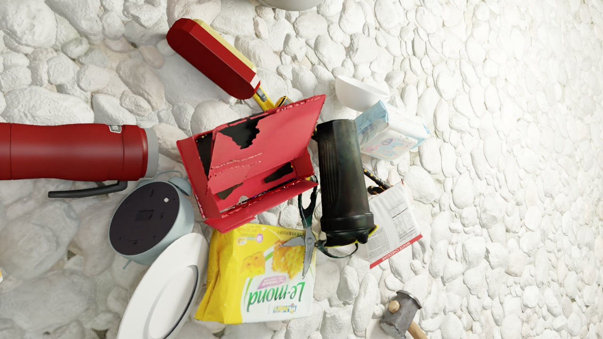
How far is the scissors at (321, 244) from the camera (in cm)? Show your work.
Opposite edges: (317, 185), (302, 277)
True span across the line of sight ≈ 17.2 cm
Span in the image = √((317 - 302)² + (277 - 185)²) = 93 px
Focal length ≈ 430 px
Depth = focal length × true span / span in the image = 430 × 17.2 / 93 = 79.5 cm
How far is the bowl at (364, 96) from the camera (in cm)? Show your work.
Opposite edges: (335, 78), (386, 99)
True span across the line of sight ≈ 11.4 cm
Span in the image = √((386 - 335)² + (99 - 78)²) = 55 px
Depth = focal length × true span / span in the image = 430 × 11.4 / 55 = 89.1 cm
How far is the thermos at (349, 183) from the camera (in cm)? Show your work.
Opposite edges: (329, 120), (350, 243)
True span across the line of sight ≈ 22.3 cm
Span in the image = √((350 - 329)² + (243 - 120)²) = 125 px
Depth = focal length × true span / span in the image = 430 × 22.3 / 125 = 76.7 cm
